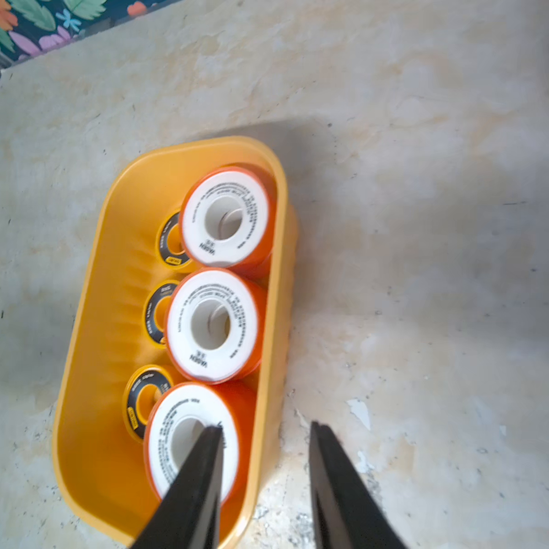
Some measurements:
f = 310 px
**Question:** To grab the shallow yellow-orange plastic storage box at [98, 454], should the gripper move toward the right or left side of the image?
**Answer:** left

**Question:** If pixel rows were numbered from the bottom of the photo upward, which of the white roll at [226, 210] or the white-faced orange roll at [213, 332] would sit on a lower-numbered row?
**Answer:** the white-faced orange roll

